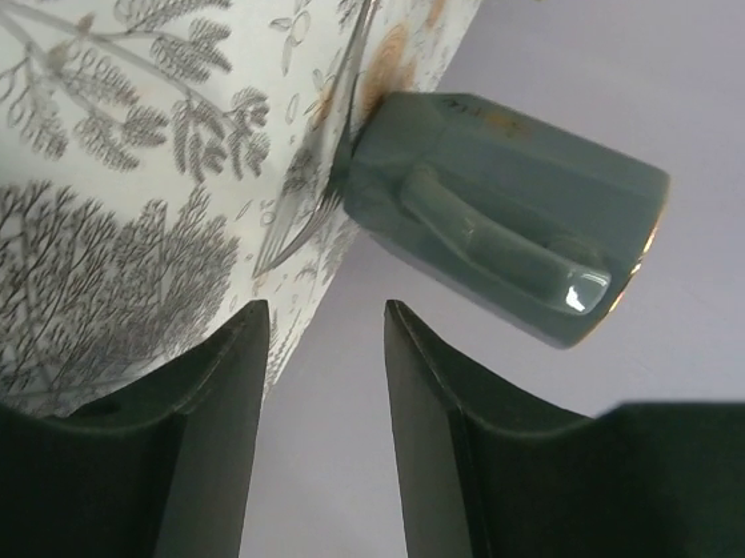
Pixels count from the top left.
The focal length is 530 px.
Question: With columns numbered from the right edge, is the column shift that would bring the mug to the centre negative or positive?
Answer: positive

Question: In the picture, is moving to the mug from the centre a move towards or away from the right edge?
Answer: towards

